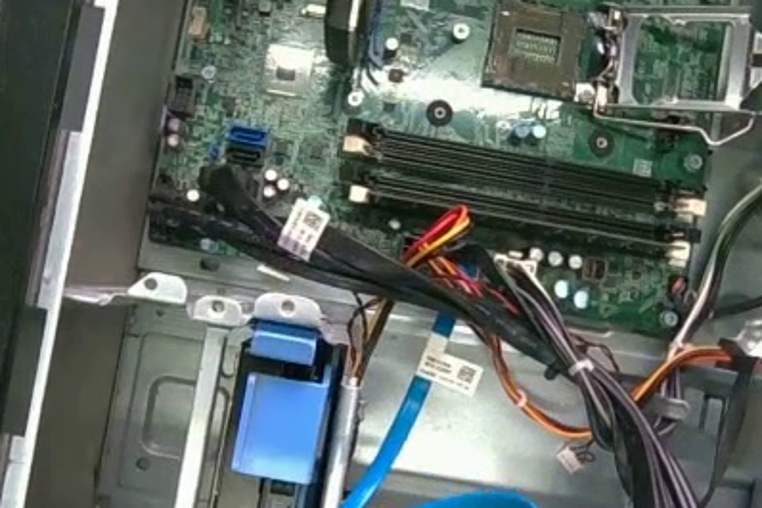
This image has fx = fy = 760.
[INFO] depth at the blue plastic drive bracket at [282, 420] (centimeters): 19.8
